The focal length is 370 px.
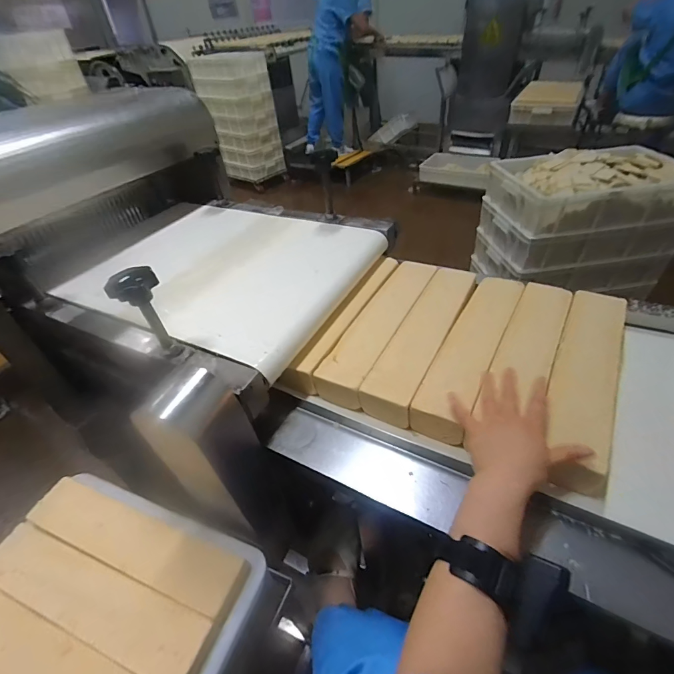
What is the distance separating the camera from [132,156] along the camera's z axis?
0.84m

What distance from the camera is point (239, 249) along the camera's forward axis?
32.07 inches

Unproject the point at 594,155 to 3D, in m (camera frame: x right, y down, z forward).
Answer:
(0.752, -0.526, 1.090)

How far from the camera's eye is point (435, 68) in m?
2.34

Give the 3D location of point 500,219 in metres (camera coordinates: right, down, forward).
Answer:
(0.558, -0.396, 1.277)

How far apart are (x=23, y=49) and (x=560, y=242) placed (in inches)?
96.83

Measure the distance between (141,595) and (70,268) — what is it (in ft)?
2.63

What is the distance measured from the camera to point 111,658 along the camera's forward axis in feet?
1.42

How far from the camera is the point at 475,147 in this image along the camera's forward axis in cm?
236.9

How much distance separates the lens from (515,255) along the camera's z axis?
1253 millimetres

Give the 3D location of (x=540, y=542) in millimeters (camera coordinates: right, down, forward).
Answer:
(221, 224, 394)

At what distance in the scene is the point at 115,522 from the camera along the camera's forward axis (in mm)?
550

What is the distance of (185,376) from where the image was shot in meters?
0.45

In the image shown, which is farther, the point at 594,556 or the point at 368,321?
the point at 368,321

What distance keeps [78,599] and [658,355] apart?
0.95 m

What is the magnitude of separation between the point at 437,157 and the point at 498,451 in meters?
2.57

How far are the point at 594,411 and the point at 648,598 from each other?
0.19m

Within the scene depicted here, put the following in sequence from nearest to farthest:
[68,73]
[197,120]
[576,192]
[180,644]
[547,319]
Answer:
[180,644] → [547,319] → [197,120] → [576,192] → [68,73]

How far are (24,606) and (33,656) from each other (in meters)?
0.06

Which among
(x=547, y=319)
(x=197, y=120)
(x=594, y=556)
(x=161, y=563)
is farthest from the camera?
(x=197, y=120)

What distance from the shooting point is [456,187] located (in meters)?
2.48

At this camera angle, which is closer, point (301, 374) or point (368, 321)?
point (301, 374)

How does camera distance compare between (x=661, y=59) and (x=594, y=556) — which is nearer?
(x=594, y=556)
